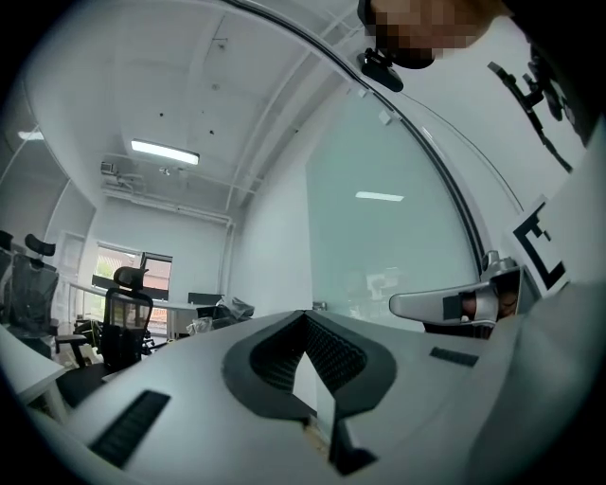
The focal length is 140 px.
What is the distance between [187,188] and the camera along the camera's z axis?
9.836 feet

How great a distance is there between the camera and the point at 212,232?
131.10 inches

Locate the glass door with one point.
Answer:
[379, 237]

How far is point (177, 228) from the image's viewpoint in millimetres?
2812

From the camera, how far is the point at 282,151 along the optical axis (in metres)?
2.430

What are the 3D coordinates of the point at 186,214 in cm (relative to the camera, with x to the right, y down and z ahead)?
(-282.0, -67.6, 286.9)

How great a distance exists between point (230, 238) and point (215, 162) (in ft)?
6.204

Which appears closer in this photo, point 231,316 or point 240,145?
point 231,316

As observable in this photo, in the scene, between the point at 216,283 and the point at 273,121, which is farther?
the point at 216,283

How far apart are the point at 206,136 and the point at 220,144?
0.296 metres

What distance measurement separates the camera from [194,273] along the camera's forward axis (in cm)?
284.8

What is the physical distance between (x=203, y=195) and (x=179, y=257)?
1668 mm

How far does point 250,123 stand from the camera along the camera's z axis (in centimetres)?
193.4

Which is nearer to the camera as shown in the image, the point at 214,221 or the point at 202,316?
the point at 202,316

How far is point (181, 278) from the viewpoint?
2636 mm

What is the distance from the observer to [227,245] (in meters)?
3.468

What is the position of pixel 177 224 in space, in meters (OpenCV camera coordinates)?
(-3.054, -0.429, 2.828)

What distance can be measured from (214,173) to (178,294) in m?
2.873
